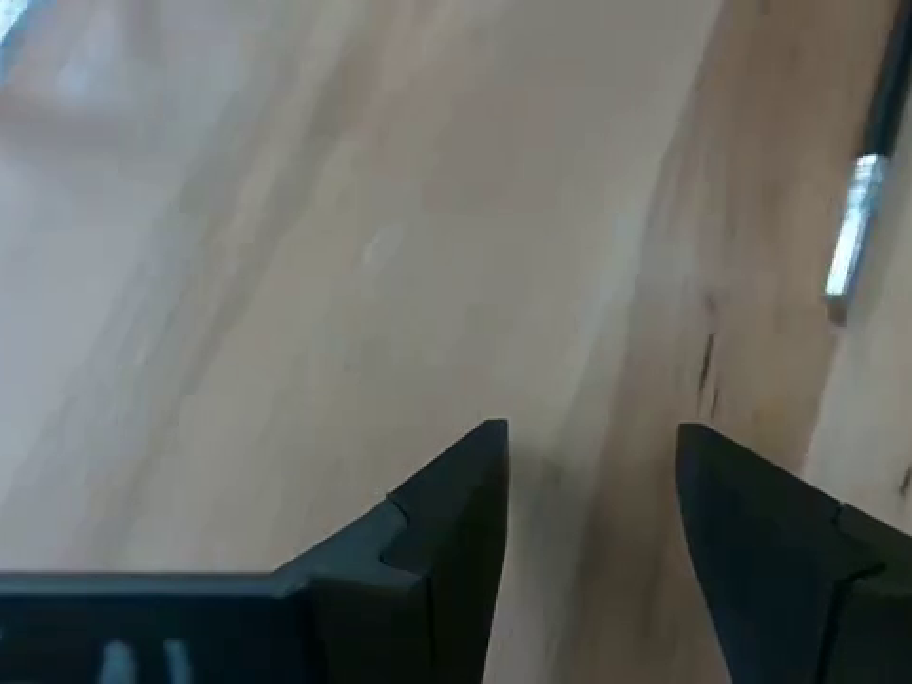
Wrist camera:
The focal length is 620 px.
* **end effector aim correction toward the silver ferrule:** right 2 in; up 1 in
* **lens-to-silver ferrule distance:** 5 in
